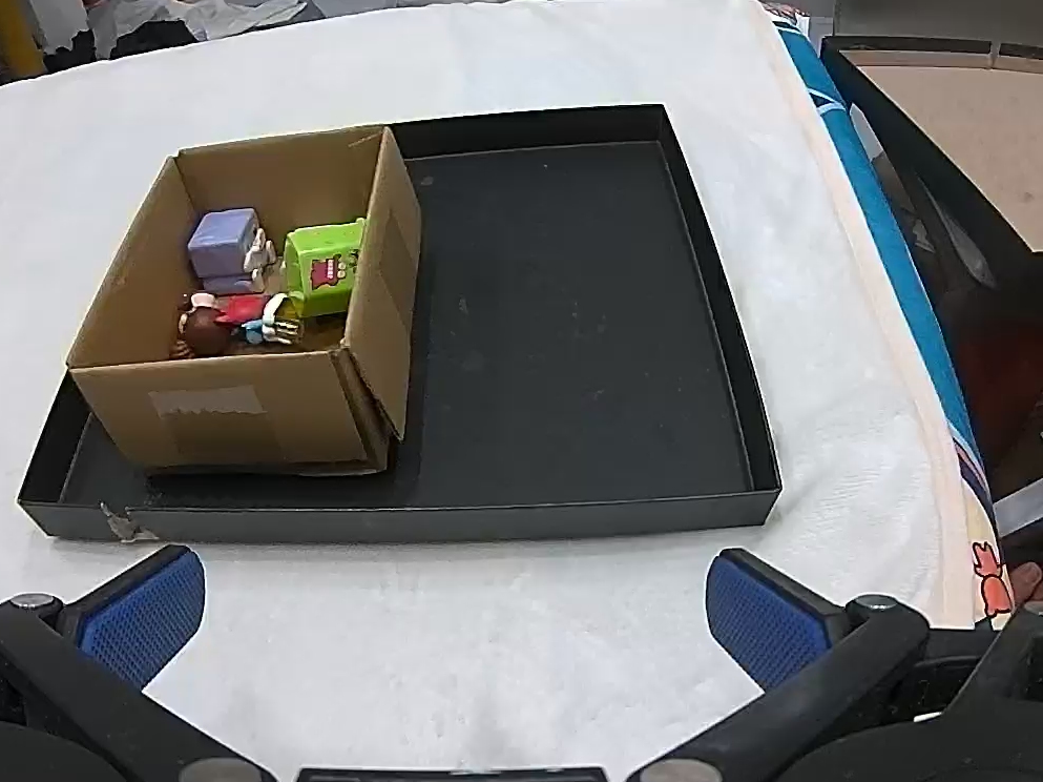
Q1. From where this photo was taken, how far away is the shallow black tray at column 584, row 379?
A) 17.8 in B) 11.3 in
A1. A

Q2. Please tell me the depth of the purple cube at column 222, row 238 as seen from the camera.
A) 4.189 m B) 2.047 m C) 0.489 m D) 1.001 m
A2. C

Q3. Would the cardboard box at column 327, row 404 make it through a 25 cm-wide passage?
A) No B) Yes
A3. B

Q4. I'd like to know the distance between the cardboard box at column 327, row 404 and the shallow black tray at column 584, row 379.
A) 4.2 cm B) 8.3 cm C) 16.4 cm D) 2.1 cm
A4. C

